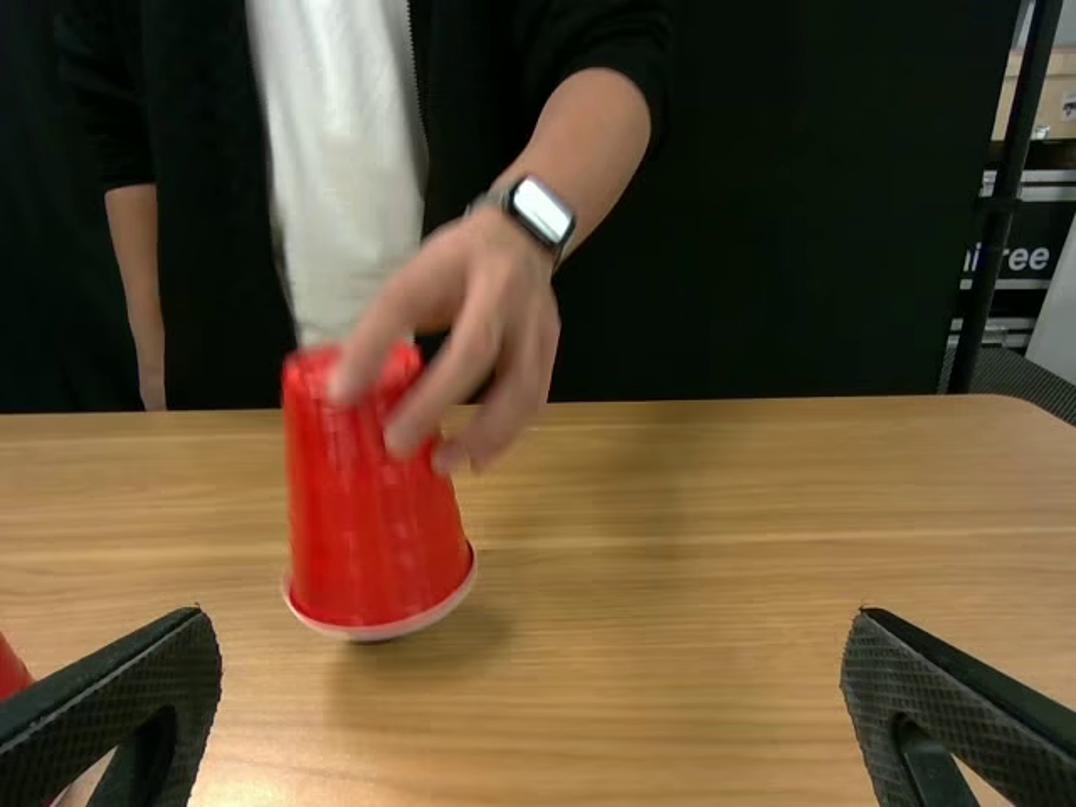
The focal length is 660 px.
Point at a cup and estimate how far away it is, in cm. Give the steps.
Pixel: (382, 555)
Edges: (290, 494), (453, 492)
Size in pixels = √((453 - 290)² + (494 - 492)²) = 163 px
True size ≈ 7.8 cm
Depth = focal length × true size / size in pixels = 660 × 7.8 / 163 = 31.6 cm
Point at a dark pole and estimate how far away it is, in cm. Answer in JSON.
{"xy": [987, 251], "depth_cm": 97.0}
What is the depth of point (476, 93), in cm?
57.2
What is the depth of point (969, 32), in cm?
74.2
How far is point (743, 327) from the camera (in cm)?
84.3
